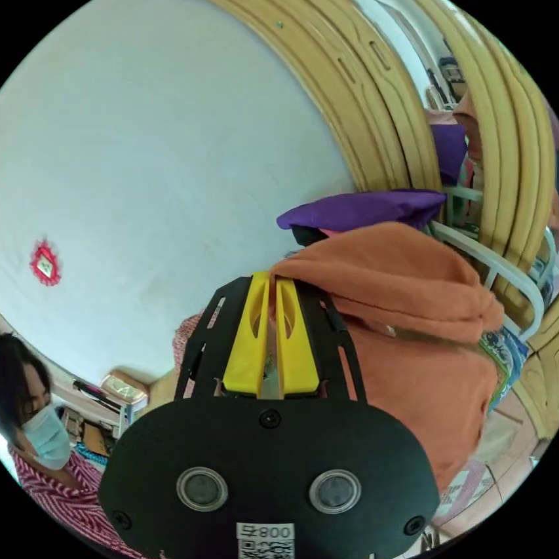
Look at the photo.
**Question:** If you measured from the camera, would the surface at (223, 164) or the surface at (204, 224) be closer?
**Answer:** The surface at (223, 164).

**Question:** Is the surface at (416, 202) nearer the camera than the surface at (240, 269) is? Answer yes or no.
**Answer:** Yes.

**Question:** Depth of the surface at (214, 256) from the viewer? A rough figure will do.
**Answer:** 729 mm.

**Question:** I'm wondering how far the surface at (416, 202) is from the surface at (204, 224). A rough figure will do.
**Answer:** 665 mm.

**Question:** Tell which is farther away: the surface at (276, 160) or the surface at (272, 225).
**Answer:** The surface at (272, 225).

